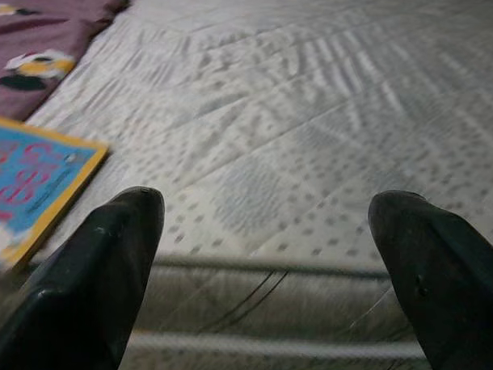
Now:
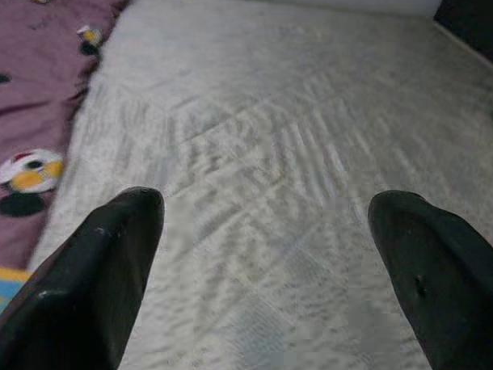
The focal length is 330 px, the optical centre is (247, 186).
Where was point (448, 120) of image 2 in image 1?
out of view
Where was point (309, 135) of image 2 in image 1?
[337, 47]
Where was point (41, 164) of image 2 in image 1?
[50, 60]
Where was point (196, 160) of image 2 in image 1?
[208, 63]
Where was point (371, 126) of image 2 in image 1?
[412, 41]
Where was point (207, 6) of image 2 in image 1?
out of view
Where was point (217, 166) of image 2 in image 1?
[230, 68]
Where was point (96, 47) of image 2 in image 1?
out of view
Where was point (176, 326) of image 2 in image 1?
[155, 176]
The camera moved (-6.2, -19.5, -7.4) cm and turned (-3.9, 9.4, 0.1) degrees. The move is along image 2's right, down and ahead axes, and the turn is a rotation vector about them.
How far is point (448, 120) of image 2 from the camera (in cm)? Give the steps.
In image 1: out of view, so can't triangulate
Estimated depth ≈ 80.9 cm
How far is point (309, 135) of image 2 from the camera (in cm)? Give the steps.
In image 1: (337, 47)
Lens distortion: small
Corrected for the turn = (337, 47) rotated by (3.9, -9.4, -0.1) degrees = (282, 24)
Shift in y = 24 - 135 = -111 px
Pixels from centre = 24 - 186 = -162 px
Depth = (focal length * move down - pixels from centre * move ahead) / shift = (330 * (-19.5) - (-162) * (-7.4)) / (-111) = (-6435 - 1198.8) / (-111) = -7633.8 / (-111) = 68.8 cm
